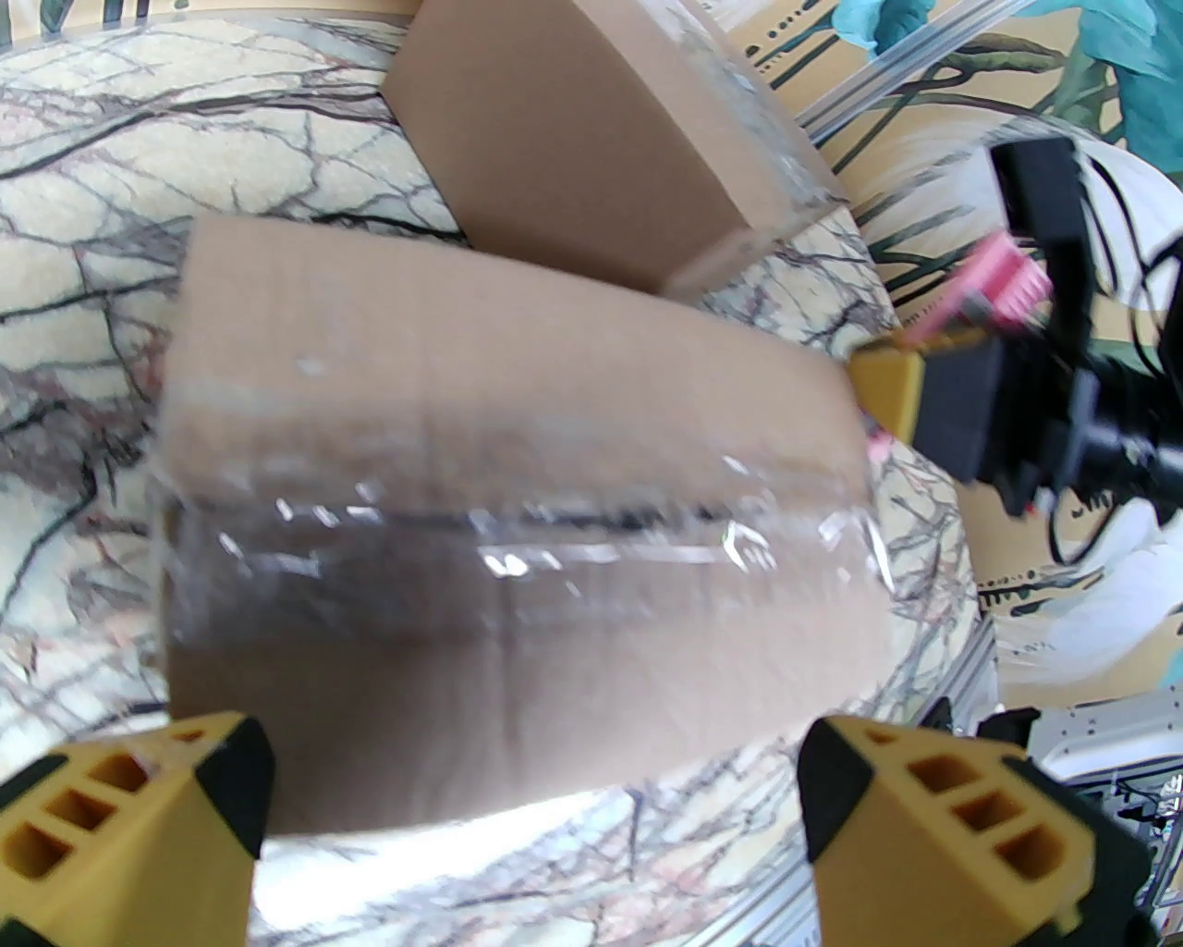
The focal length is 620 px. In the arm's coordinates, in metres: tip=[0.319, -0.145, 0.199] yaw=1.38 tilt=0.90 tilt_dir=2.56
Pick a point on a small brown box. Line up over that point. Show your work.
Small brown box: at (602, 140)
Spot straight below the gripper: (444, 723)
Offset right in the image ≈ 0.077 m
Offset up in the image ≈ 0.232 m
Image right, in the arm's axes = (cos(yaw), sin(yaw)) = (cos(1.38), sin(1.38)) = (0.190, 0.982)
Image up, in the arm's axes = (-sin(yaw), cos(yaw)) = (-0.982, 0.190)
Move = offset right × image right + offset up × image up = 0.077 × (0.190, 0.982) + 0.232 × (-0.982, 0.190) = (-0.213, 0.120) m
New position = tip + move = (0.319, -0.145) + (-0.213, 0.120) = (0.106, -0.025) m
Distance to move = √((-0.213)² + 0.120²) = 0.244 m
Lined up before moving (within 0.02 m)? 0.244 ≥ 0.02, so no
